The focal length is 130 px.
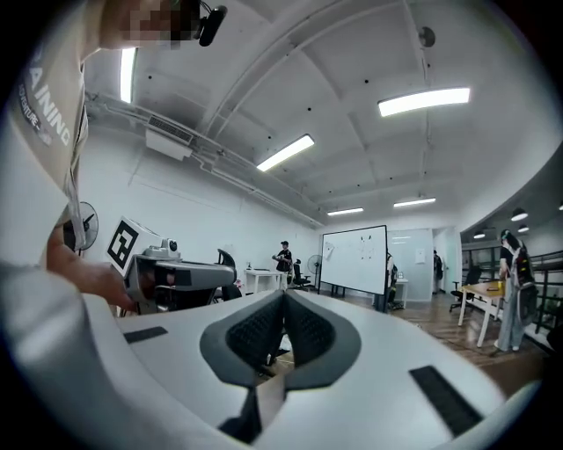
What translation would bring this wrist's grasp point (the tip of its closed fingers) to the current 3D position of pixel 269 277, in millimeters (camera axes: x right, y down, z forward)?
(-483, 1516, 3802)

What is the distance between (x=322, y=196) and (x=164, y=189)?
194.72 inches

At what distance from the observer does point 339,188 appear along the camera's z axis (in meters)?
4.409

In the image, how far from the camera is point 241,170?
3.288 meters

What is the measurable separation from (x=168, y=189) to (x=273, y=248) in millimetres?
3172

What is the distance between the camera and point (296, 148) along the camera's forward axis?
6.065ft

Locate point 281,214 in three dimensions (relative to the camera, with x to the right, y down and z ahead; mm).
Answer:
(-156, -424, 4538)

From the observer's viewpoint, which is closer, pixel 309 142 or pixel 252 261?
pixel 309 142

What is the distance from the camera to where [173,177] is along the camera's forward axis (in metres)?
2.264

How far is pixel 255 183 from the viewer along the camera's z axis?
3606mm

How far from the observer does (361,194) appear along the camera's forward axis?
163.09 inches

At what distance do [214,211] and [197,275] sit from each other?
3229mm

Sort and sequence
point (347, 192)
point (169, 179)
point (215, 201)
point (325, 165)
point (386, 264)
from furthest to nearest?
point (347, 192) > point (325, 165) > point (215, 201) > point (169, 179) > point (386, 264)

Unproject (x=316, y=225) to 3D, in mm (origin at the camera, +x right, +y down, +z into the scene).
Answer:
(1416, -40, 6032)

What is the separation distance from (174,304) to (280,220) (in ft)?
14.265

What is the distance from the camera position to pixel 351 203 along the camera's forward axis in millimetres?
4970

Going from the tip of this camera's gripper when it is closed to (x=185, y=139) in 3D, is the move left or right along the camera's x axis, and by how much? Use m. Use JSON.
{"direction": "left", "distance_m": 1.777}

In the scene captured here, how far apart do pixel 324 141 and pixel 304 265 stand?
437.8cm

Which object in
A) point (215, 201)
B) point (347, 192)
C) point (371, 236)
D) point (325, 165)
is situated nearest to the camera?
point (371, 236)

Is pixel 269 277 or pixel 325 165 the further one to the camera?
pixel 269 277

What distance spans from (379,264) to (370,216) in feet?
12.198

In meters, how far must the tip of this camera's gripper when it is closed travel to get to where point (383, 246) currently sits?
1.851

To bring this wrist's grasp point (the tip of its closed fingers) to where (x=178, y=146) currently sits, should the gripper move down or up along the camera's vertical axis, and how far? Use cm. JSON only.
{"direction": "up", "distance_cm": 153.5}

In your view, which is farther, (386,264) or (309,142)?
(309,142)

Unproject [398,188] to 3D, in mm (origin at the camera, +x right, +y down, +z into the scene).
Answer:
(3675, -1240, 3487)

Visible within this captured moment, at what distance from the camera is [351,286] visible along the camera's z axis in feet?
5.700

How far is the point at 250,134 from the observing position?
2549 mm
